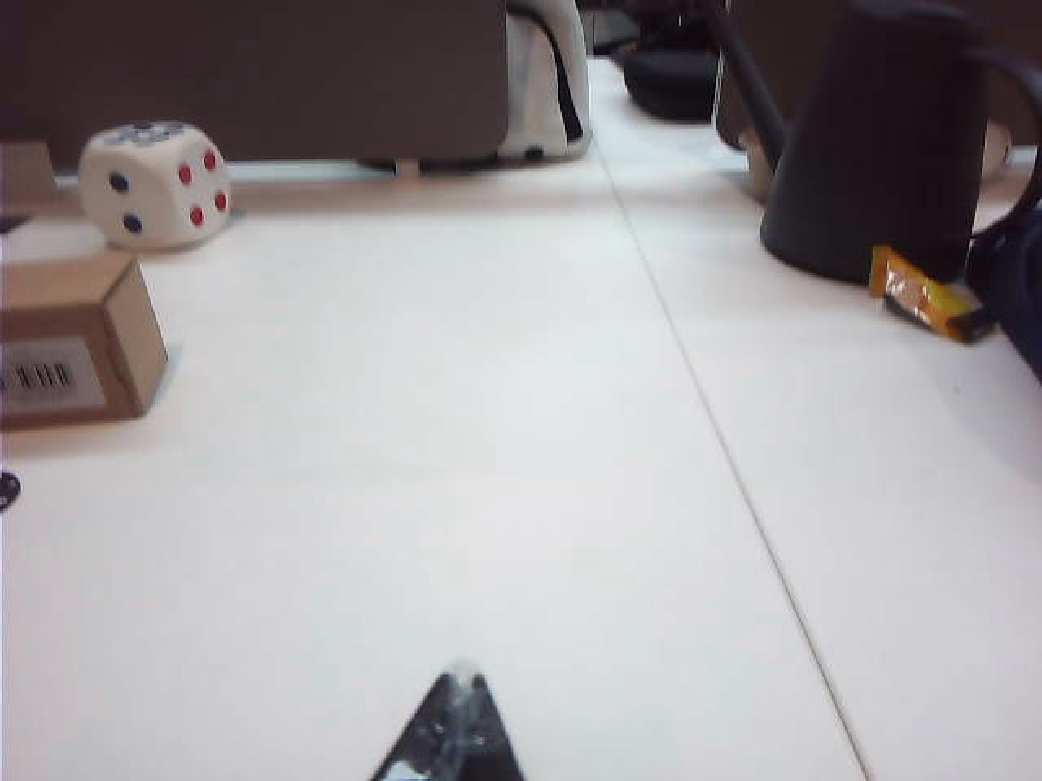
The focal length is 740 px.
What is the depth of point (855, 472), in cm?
34.6
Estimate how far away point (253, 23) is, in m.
0.65
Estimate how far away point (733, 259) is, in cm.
56.3
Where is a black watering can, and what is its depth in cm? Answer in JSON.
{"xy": [889, 139], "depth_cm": 48.0}
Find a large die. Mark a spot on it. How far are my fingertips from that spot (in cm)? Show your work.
Where the fingertips would meet: pixel (461, 676), depth: about 9.6 cm
Large die: pixel (155, 181), depth: about 54.7 cm
Forward = object depth - fingertip depth = 54.7 - 9.6 = 45.1 cm
Right of the fingertips: about -26.7 cm
Down from the fingertips: about -18.9 cm
Straight-line distance = sqrt(forward^2 + right^2 + down^2) = sqrt(45.1^2 + (-26.7)^2 + (-18.9)^2) = 55.7 cm
